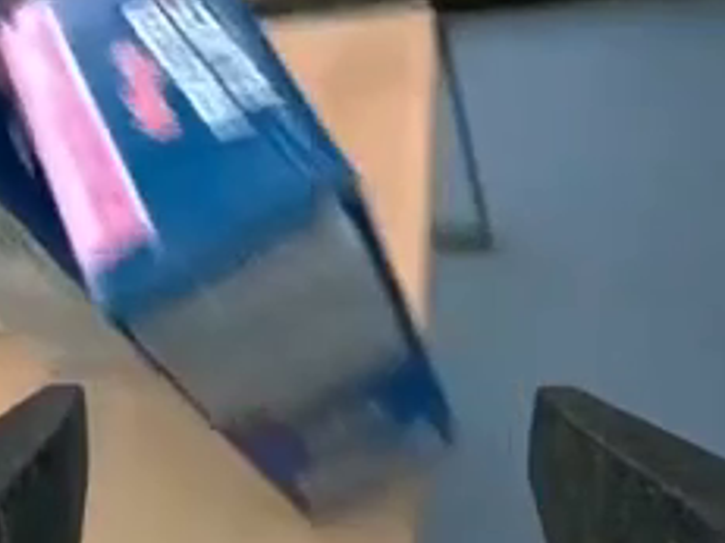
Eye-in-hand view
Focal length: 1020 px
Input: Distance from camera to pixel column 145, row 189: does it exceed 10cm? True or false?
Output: true
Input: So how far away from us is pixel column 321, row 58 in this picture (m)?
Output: I'd estimate 0.311m.
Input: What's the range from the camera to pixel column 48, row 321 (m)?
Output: 0.243m.
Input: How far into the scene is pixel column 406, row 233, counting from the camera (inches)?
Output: Around 11.0in.
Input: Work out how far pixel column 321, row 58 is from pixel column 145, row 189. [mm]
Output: I'd say 175mm.
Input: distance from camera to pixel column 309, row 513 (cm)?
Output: 24.0cm.
